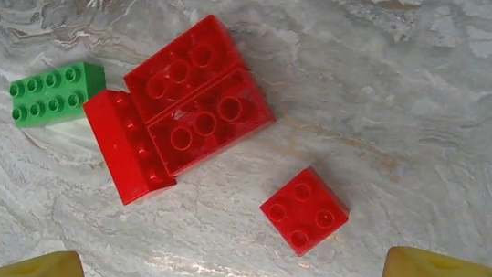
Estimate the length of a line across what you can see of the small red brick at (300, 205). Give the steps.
Physical span ≈ 3.2 cm
Endpoints: (284, 185), (327, 237)
Span in the image = √((327 − 284)² + (237 − 185)²) = 67 px
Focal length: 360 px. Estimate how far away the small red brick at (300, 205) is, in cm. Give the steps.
Distance from the camera = focal length × physical span / span in the image = 360 × 3.2 / 67 = 17.2 cm
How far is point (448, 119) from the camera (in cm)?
17.0
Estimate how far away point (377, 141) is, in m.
0.181
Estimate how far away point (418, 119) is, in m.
0.175
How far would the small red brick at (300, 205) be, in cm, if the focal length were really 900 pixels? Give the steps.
Distance from the camera = focal length × physical span / span in the image = 900 × 3.2 / 67 = 43.0 cm
